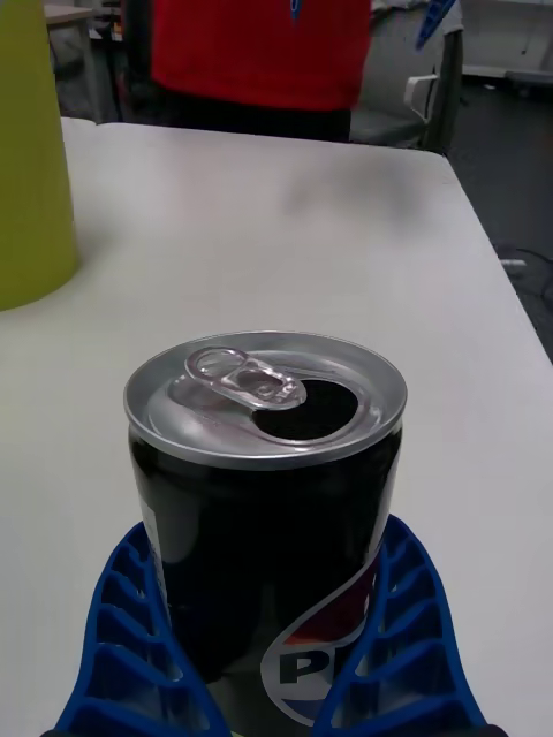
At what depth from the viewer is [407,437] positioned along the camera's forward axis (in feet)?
0.998

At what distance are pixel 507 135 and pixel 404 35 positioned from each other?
1.852 metres

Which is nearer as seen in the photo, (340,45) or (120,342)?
(120,342)

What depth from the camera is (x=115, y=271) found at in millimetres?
435

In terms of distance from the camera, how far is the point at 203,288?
422 millimetres

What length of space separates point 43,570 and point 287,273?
324 millimetres

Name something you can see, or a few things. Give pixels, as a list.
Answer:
- can [269,507]

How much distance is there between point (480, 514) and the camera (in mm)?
264

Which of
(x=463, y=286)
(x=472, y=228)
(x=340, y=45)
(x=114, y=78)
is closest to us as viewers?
(x=463, y=286)

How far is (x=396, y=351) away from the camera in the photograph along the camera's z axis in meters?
0.369

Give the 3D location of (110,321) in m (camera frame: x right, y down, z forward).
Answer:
(-0.138, -0.041, 0.378)

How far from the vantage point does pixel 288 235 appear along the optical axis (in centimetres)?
51.0

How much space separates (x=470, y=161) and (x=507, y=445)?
331.2cm

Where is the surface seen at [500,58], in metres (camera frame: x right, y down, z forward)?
(1.985, -2.754, 3.947)

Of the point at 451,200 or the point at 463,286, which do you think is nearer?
the point at 463,286

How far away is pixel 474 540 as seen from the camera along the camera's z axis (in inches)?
9.89

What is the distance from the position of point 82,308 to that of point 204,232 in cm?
17.5

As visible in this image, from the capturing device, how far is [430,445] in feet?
0.985
